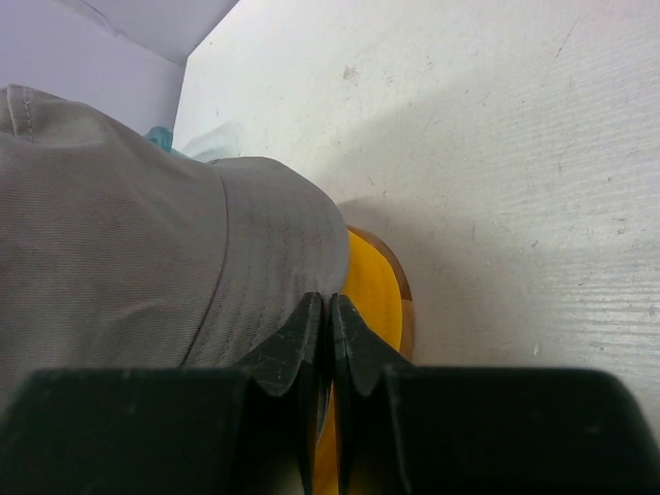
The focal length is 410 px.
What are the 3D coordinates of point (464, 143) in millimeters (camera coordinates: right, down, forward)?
(84, -63, 249)

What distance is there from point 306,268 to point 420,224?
12.8 cm

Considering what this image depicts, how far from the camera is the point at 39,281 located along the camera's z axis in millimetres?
114

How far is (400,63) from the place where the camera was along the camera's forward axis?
310mm

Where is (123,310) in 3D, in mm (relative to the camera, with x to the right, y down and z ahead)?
(-63, 20, 123)

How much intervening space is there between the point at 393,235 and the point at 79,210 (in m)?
0.20

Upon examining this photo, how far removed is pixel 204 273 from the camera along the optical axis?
0.14 meters

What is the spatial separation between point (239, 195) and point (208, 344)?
6.6 cm

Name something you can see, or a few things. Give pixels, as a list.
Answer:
- yellow brim [373, 290]

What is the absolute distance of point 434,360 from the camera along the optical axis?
0.759ft

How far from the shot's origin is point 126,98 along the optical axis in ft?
2.42

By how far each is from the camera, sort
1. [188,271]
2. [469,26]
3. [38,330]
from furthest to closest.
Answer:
[469,26], [188,271], [38,330]

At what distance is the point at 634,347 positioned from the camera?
16.3cm

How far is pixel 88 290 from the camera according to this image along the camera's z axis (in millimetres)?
120

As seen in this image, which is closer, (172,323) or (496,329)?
(172,323)

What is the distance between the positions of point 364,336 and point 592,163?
0.16 meters

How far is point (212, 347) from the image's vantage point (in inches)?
5.20
